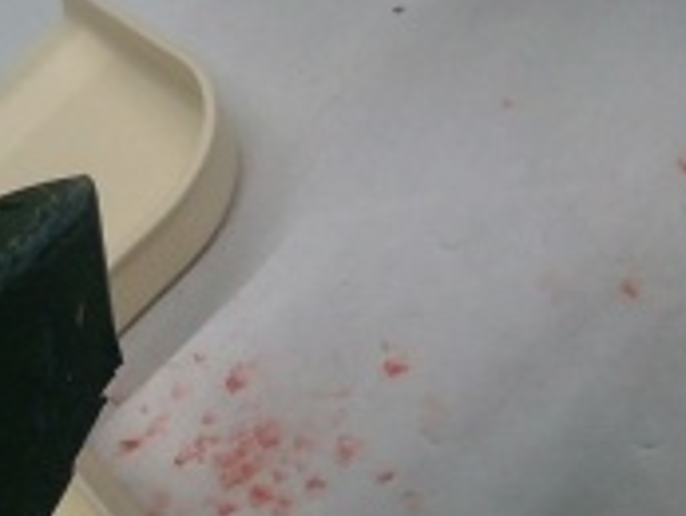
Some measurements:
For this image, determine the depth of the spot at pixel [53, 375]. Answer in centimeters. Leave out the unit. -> 9.0
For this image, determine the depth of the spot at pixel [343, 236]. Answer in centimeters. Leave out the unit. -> 18.3
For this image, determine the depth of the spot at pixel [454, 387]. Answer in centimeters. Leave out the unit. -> 15.6
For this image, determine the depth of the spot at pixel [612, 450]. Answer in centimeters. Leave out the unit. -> 14.1
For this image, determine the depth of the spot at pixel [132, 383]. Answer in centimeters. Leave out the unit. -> 18.0
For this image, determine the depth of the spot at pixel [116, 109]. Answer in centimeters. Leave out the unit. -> 22.4
